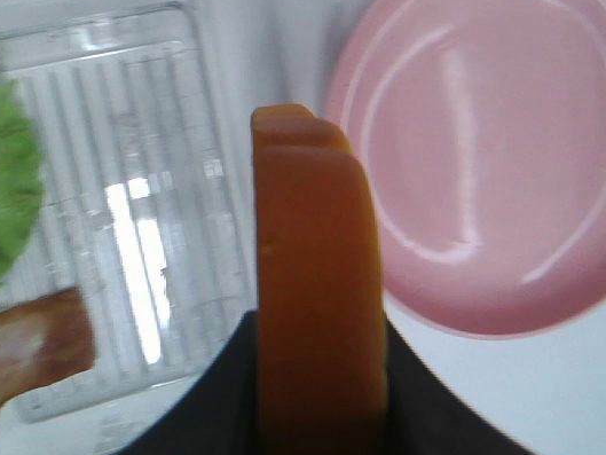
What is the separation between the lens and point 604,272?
1.049 feet

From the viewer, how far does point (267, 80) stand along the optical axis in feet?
0.953

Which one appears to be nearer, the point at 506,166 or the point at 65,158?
the point at 65,158

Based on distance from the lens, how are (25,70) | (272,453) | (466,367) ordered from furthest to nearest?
(466,367) > (25,70) > (272,453)

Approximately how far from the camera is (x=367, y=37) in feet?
0.901

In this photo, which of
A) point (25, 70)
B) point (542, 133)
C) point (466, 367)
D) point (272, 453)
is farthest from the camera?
point (466, 367)

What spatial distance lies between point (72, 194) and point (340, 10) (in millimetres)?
165

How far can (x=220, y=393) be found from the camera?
0.086 m

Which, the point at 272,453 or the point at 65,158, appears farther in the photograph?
the point at 65,158

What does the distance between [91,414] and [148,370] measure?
36 millimetres

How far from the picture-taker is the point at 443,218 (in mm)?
314

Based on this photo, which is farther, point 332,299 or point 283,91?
point 283,91

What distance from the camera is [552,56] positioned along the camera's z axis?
1.006 feet

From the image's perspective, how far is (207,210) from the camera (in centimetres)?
29.5

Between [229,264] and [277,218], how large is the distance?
0.732ft

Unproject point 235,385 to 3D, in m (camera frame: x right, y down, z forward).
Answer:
(-0.010, 0.024, 0.088)

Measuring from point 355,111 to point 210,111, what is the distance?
0.075 meters

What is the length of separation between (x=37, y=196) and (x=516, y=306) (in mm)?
260

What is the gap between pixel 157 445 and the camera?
0.073 m

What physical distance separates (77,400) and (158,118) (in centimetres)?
15.0

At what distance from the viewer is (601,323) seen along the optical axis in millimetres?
349

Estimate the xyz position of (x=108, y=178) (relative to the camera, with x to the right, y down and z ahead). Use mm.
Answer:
(-97, -25, 285)

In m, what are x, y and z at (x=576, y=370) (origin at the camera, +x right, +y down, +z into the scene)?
(0.168, 0.088, 0.352)
